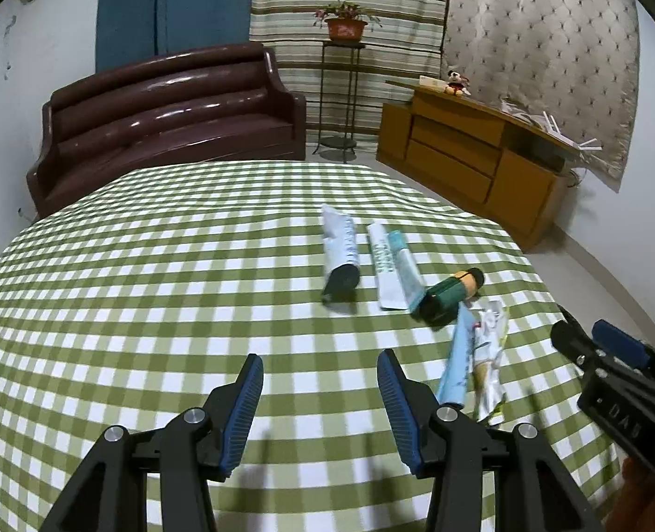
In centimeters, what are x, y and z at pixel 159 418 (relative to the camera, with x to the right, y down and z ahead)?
(-9.9, 8.7, 12.8)

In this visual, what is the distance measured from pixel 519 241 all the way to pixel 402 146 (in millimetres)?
1009

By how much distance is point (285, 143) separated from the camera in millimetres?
1755

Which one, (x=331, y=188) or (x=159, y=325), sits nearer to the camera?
(x=159, y=325)

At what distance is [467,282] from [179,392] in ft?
0.715

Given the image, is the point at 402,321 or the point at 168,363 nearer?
the point at 168,363

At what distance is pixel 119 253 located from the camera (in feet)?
0.792

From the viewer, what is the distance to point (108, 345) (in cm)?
16.0

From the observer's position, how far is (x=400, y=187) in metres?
0.426

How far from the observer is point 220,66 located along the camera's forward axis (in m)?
1.661

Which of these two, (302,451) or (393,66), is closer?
(302,451)

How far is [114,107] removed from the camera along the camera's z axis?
1.320 m

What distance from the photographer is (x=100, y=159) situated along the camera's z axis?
1257 mm

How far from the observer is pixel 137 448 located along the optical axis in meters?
0.057

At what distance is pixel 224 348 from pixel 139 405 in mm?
70

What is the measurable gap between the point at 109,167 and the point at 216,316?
62.00 inches

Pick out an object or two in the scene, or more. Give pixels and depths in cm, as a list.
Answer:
- grey-white tube (339,256): 20.0 cm
- light blue tube (455,358): 16.1 cm
- tan cap (471,283): 20.4 cm
- plant stand (343,44): 151.3 cm
- wooden cabinet (469,149): 139.1 cm
- brown sofa (167,112): 153.0 cm

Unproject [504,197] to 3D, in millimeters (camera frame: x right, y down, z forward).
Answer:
(958, -388, 1305)
